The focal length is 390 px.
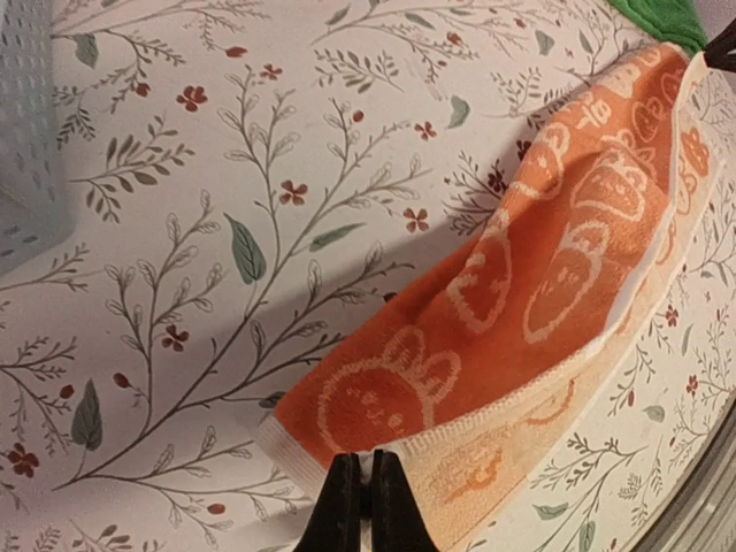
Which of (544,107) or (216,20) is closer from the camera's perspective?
(216,20)

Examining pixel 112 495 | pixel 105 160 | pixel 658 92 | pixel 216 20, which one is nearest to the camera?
pixel 112 495

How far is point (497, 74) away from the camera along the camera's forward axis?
0.762ft

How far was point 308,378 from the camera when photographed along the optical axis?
0.159 metres

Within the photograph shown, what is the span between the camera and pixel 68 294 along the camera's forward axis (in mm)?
148

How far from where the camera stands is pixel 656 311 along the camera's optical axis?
0.226 meters

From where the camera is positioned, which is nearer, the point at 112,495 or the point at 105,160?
the point at 112,495

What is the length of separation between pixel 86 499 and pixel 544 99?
360 millimetres

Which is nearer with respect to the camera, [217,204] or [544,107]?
[217,204]

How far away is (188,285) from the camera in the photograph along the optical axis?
6.44 inches

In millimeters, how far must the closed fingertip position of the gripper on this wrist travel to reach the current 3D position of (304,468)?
71

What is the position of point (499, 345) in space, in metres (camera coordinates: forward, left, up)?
(0.178, -0.065, -0.036)

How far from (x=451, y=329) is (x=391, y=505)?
0.116m

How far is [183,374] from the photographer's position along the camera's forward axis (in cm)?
15.5

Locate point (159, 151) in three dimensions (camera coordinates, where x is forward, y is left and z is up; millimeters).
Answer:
(172, 103, 60)

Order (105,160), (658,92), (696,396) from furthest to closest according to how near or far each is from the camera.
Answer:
(658,92) > (696,396) > (105,160)

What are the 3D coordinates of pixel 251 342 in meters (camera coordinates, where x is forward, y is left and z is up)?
(0.165, 0.050, -0.031)

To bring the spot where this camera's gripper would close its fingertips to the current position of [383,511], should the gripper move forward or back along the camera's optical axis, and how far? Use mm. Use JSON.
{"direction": "back", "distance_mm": 27}

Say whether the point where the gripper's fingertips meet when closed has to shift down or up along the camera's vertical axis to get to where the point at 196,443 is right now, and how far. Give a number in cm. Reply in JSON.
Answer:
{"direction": "down", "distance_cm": 2.4}

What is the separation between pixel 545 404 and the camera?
7.29 inches

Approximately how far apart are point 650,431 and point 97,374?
0.331 meters

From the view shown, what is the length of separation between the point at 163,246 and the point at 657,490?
0.353 m

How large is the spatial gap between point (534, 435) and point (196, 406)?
0.168 metres

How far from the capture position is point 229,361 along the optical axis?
0.161 m

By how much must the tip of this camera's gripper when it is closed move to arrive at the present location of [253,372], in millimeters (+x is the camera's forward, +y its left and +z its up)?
(69, 49, 7)

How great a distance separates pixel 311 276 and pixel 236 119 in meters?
0.091

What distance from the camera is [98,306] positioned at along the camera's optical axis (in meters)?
0.151
